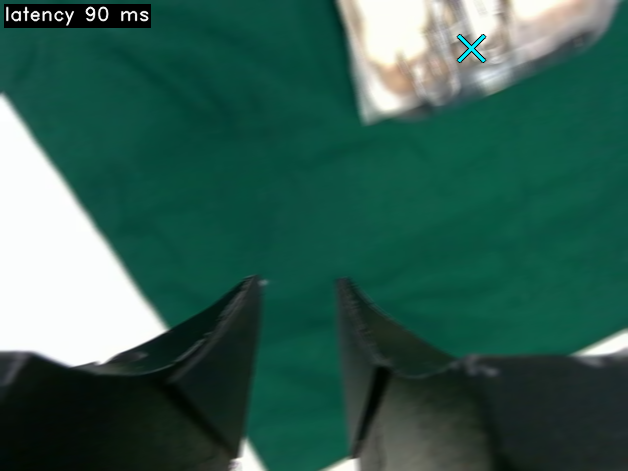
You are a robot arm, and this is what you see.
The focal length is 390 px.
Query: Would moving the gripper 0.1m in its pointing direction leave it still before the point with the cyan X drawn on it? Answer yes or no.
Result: yes
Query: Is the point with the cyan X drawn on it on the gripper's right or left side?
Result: right
